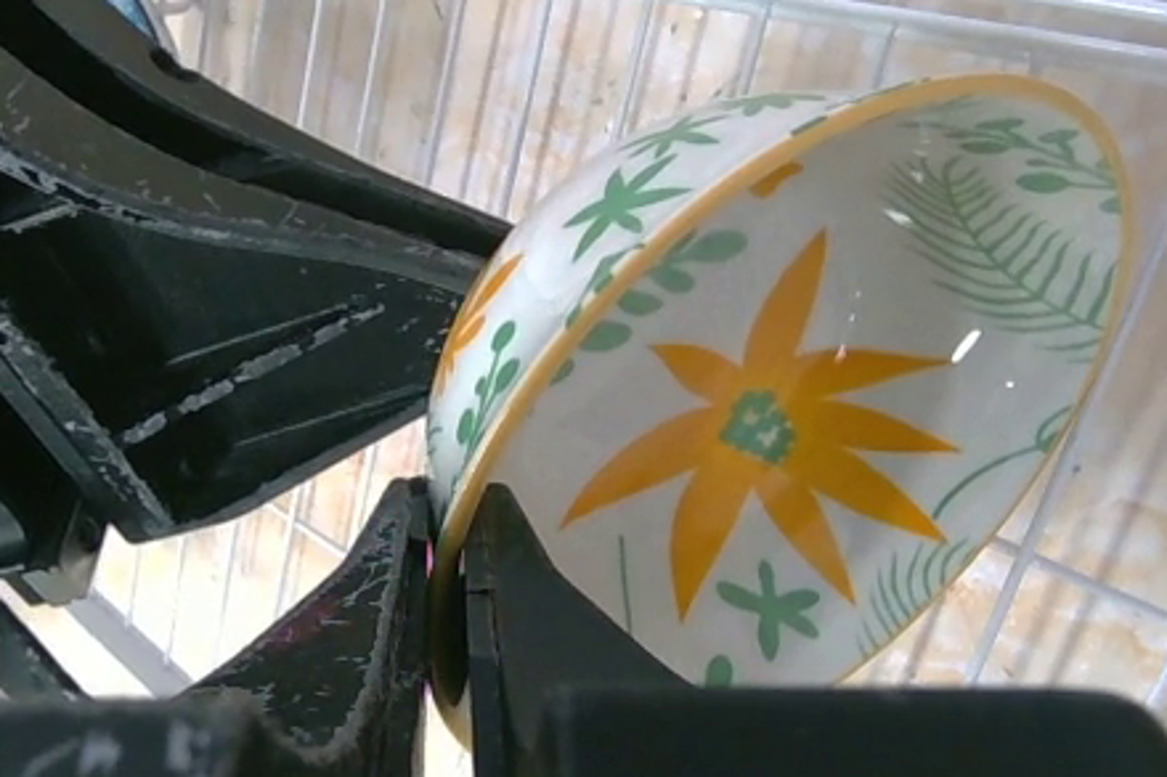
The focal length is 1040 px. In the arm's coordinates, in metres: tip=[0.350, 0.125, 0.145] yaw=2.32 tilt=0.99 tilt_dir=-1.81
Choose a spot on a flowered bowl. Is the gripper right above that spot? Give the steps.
Flowered bowl: at (765, 369)
Going straight down, the gripper lands at: (550, 470)
Error right in the picture ≈ 0.020 m
Error up in the picture ≈ 0.014 m
Picture right, in the arm's axes = (cos(yaw), sin(yaw)) = (cos(2.32), sin(2.32)) = (-0.681, 0.732)
Picture up, in the arm's axes = (-sin(yaw), cos(yaw)) = (-0.732, -0.681)
Move = error right * picture right + error up * picture up = 0.020 * (-0.681, 0.732) + 0.014 * (-0.732, -0.681) = (-0.024, 0.005) m
Goal = tip + move = (0.350, 0.125) + (-0.024, 0.005) = (0.326, 0.130) m
Length of the move = sqrt((-0.024)^2 + 0.005^2) = 0.025 m
Lined up (within 0.02 m)? 0.025 >= 0.02, so no
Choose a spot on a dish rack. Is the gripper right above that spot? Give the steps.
Dish rack: at (470, 46)
Going straight down, the gripper lands at: (550, 470)
Error right in the picture ≈ -0.110 m
Error up in the picture ≈ 0.096 m
Picture right, in the arm's axes = (cos(yaw), sin(yaw)) = (cos(2.32), sin(2.32)) = (-0.681, 0.732)
Picture up, in the arm's axes = (-sin(yaw), cos(yaw)) = (-0.732, -0.681)
Move = error right * picture right + error up * picture up = -0.110 * (-0.681, 0.732) + 0.096 * (-0.732, -0.681) = (0.005, -0.146) m
Goal = tip + move = (0.350, 0.125) + (0.005, -0.146) = (0.355, -0.021) m
Length of the move = sqrt(0.005^2 + (-0.146)^2) = 0.146 m
Lined up (within 0.02 m)? 0.146 >= 0.02, so no
